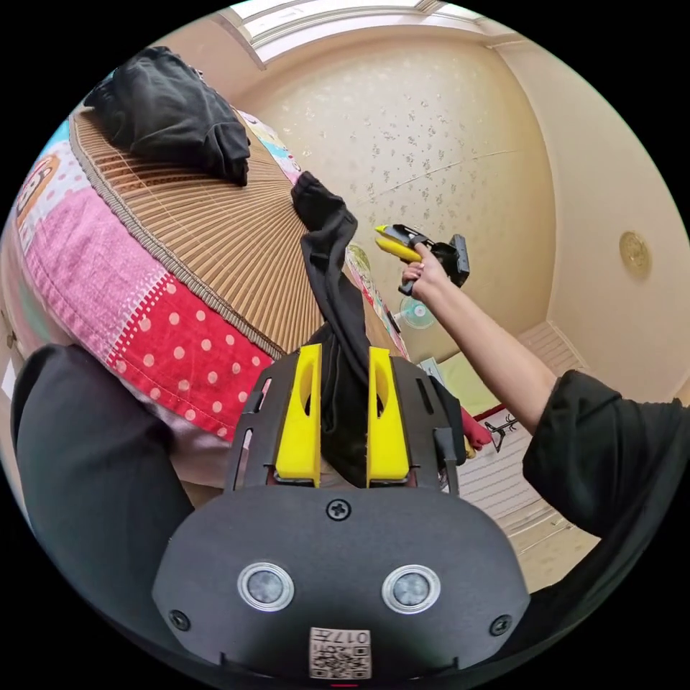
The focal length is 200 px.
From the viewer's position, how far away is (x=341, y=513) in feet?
0.16

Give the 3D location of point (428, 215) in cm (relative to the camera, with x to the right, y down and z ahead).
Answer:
(92.0, -158.3, 192.4)

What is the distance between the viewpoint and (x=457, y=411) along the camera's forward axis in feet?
3.37

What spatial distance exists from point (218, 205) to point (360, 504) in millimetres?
447

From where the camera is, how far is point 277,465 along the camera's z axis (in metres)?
0.06

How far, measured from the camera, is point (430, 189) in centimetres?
168.3

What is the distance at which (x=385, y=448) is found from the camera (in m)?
0.07

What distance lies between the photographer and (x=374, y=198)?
1787 mm

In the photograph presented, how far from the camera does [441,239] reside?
211.7cm

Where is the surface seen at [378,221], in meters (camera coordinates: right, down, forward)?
(0.326, -1.469, 1.982)

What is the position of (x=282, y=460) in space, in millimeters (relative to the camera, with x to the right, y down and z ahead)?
(-24, 38, 64)

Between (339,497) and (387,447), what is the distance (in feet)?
0.09

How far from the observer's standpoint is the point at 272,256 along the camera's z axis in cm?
35.4

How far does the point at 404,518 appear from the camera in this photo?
0.142 ft
